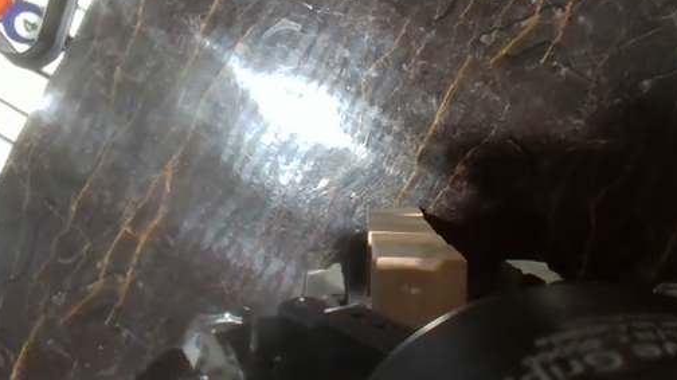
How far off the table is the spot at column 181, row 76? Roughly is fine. The spot at column 181, row 76 is 0 millimetres above the table.
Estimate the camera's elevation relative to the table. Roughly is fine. The lens's height over the table is 402 millimetres.
